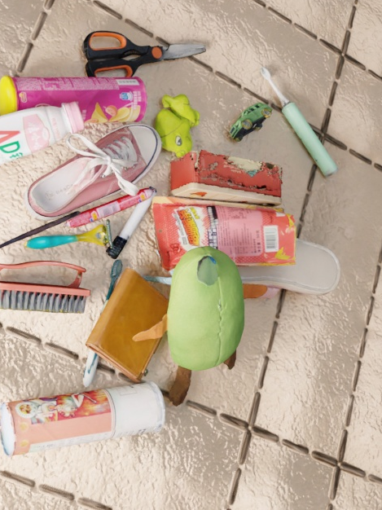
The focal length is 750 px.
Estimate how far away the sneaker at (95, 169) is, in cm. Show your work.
Edge pixels: (32, 212), (161, 141)
True size across the line of sight ≈ 21.1 cm
Apparent size = sqrt((161 - 32)^2 + (212 - 141)^2) = 147 px
Distance = focal length * true size / apparent size = 750 * 21.1 / 147 = 107.7 cm
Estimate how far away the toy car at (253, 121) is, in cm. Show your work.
Edge pixels: (264, 103), (234, 141)
True size across the line of sight ≈ 8.0 cm
Apparent size = sqrt((264 - 234)^2 + (141 - 103)^2) = 48 px
Distance = focal length * true size / apparent size = 750 * 8.0 / 48 = 125.0 cm
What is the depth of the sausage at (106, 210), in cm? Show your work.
Edge pixels: (67, 225), (155, 191)
True size across the line of sight ≈ 13.8 cm
Apparent size = sqrt((155 - 67)^2 + (225 - 191)^2) = 94 px
Distance = focal length * true size / apparent size = 750 * 13.8 / 94 = 110.1 cm
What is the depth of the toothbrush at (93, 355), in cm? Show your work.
Edge pixels: (119, 258), (85, 387)
True size across the line of sight ≈ 19.0 cm
Apparent size = sqrt((119 - 85)^2 + (387 - 258)^2) = 133 px
Distance = focal length * true size / apparent size = 750 * 19.0 / 133 = 107.1 cm
